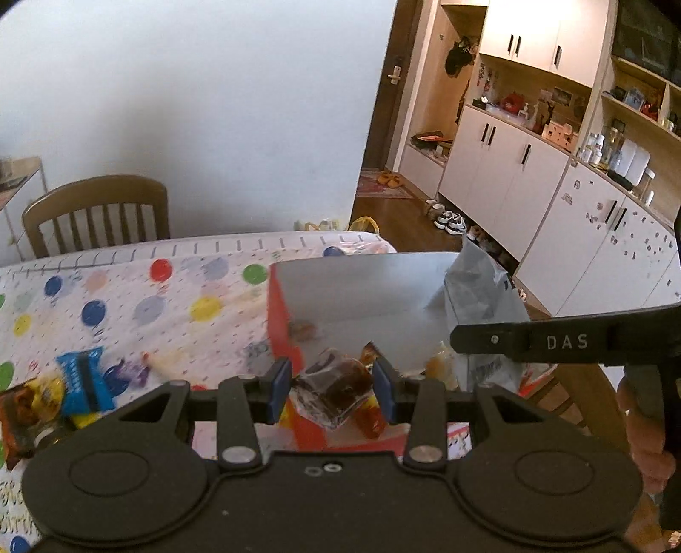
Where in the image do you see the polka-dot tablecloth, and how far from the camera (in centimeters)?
(128, 297), 38.4 centimetres
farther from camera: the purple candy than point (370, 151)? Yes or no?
No.
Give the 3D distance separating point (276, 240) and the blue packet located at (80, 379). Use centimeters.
38.6 centimetres.
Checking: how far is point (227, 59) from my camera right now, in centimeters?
77.2 centimetres.
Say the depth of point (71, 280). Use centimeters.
38.0 centimetres.
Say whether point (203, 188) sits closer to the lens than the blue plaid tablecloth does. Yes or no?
Not visible.
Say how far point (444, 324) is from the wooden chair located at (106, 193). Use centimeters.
79.8 centimetres.
